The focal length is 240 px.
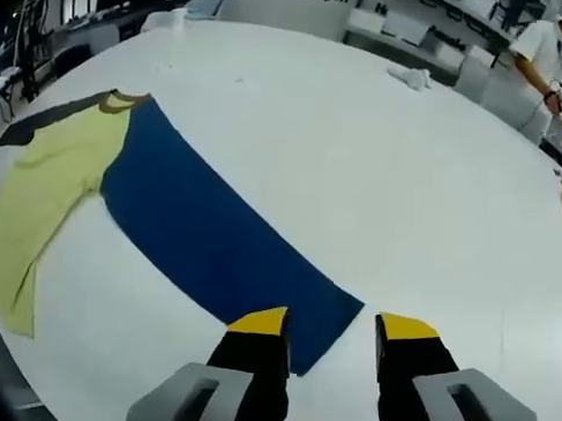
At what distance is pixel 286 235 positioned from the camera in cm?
24.2

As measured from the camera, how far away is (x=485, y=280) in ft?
0.731

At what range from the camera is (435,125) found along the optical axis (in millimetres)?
456

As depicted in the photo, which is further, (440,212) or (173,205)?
(440,212)

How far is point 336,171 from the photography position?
308mm

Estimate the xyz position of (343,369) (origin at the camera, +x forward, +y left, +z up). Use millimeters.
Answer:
(167, -45, -133)

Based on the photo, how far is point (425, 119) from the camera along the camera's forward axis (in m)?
0.461

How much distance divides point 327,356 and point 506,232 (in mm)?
362

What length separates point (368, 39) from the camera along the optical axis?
70.82 inches

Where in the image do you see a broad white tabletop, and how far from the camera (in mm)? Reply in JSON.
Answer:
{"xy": [407, 201], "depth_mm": 291}

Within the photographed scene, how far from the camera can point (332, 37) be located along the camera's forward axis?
200.6 cm

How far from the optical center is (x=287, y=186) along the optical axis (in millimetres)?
283

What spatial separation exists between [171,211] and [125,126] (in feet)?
0.654

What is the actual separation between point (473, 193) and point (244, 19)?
110.00 inches

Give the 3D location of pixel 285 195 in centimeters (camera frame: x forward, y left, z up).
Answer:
(27.4, -0.5, 1.7)

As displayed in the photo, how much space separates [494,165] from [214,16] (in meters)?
2.204

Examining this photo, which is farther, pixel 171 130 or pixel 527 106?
pixel 527 106
